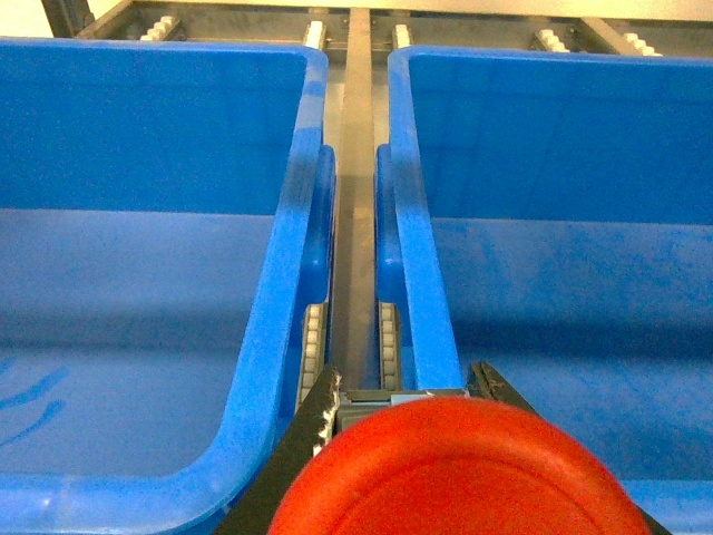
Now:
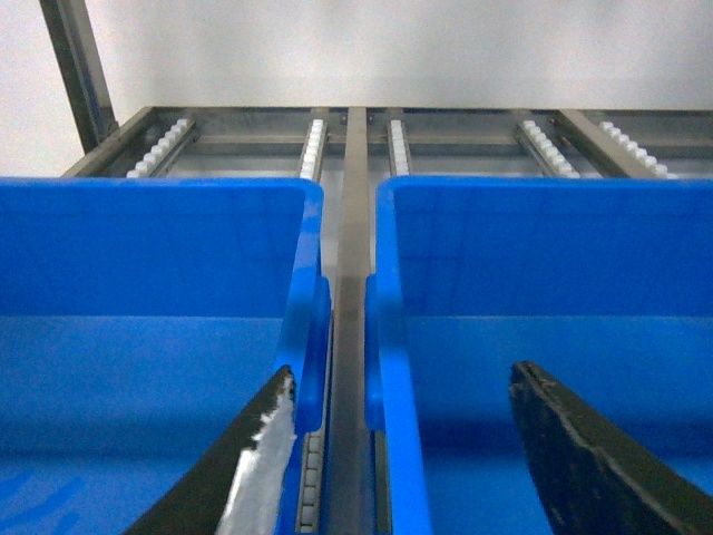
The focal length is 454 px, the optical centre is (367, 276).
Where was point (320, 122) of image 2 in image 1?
[319, 24]
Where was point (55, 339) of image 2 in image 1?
[32, 232]
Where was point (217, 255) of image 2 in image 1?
[207, 138]
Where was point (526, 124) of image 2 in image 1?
[543, 33]
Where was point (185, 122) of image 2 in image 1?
[169, 19]
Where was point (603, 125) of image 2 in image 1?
[627, 36]
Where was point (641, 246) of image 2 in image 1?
[674, 141]
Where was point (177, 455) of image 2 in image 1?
[169, 348]
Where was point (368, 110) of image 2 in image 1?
[371, 13]
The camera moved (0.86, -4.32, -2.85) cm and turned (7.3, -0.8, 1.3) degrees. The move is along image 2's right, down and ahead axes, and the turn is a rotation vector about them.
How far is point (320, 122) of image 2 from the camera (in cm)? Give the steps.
Same point in image 1: (319, 24)
Lens distortion: small
With the camera's turn undone = (319, 24) rotated by (-7.3, 0.8, -1.3) degrees = (323, 96)
Shift in y = 96 - 122 = -26 px
Pixels from centre = 96 - 276 = -180 px
Depth = (focal length × move down - pixels from centre × move ahead) / shift = (454 × (-4.32) - (-180) × (-2.85)) / (-26) = (-1961.28 - 513) / (-26) = -2474.28 / (-26) = 95.2 cm
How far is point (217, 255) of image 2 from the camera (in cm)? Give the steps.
Same point in image 1: (207, 138)
Lens distortion: small
With the camera's turn undone = (207, 138) rotated by (-7.3, 0.8, -1.3) degrees = (216, 203)
Shift in y = 203 - 255 = -52 px
Pixels from centre = 203 - 276 = -73 px
Depth = (focal length × move down - pixels from centre × move ahead) / shift = (454 × (-4.32) - (-73) × (-2.85)) / (-52) = (-1961.28 - 208.05) / (-52) = -2169.33 / (-52) = 41.7 cm
